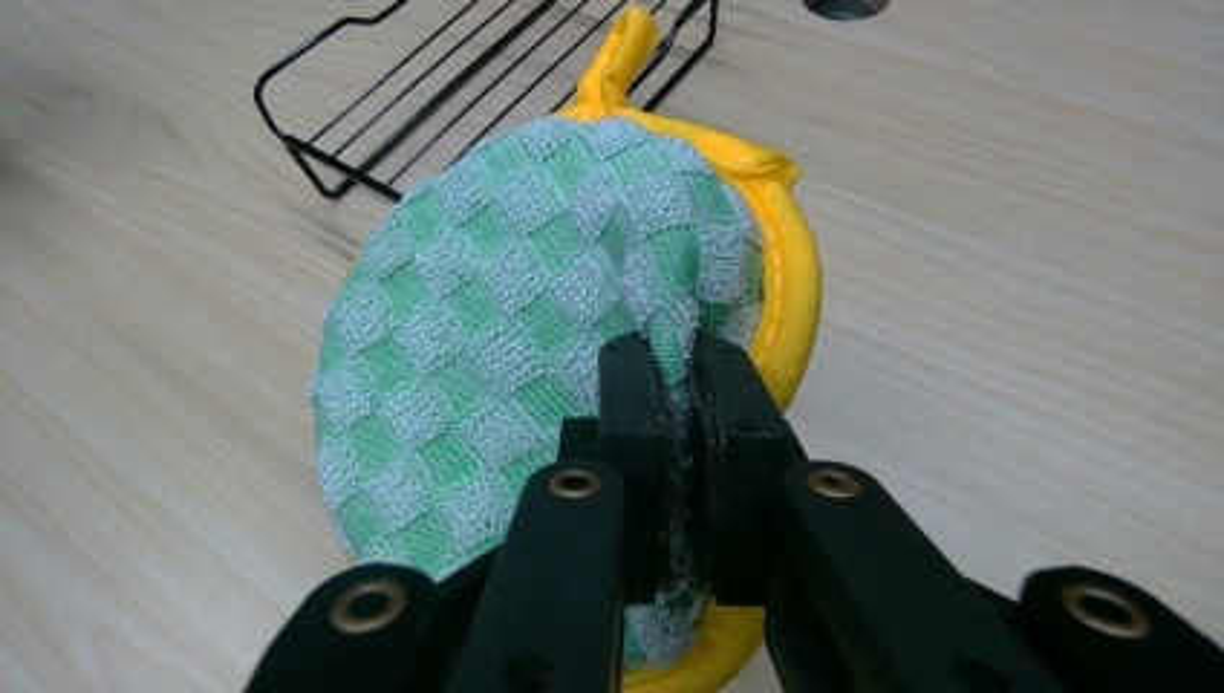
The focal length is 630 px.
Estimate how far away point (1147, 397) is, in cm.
22.6
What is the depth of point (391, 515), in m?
0.128
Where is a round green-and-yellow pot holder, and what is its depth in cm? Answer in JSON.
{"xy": [532, 359], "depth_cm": 12.0}
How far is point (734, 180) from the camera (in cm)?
15.0
